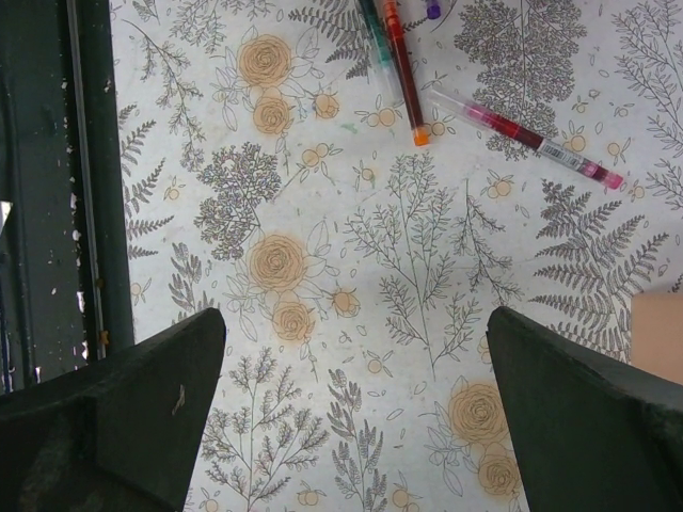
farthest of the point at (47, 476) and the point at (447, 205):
The point at (447, 205)
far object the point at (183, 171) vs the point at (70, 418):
The point at (183, 171)
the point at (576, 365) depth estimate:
0.091 metres
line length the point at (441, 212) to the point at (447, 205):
0.007 metres
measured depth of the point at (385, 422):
0.309 metres
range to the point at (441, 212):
0.316 metres
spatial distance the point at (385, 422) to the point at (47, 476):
0.266 metres
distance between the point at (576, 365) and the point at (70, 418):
0.092 metres
